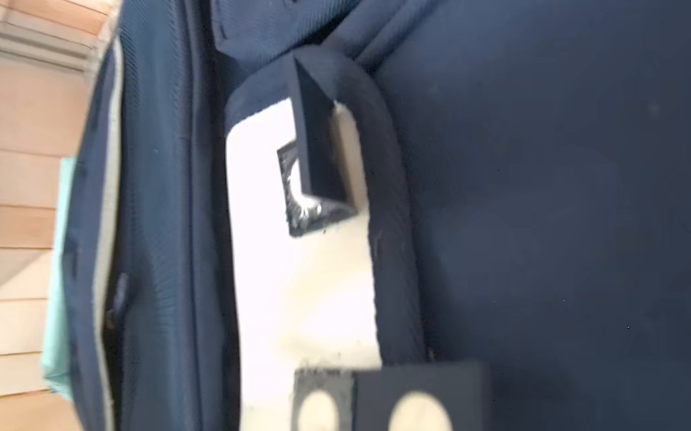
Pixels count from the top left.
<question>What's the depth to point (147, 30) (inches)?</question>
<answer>7.7</answer>
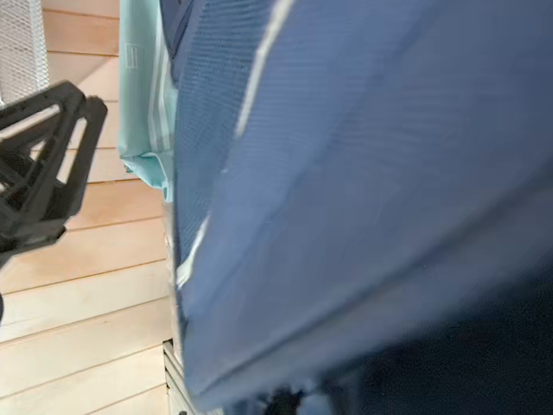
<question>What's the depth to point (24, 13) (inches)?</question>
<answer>21.4</answer>
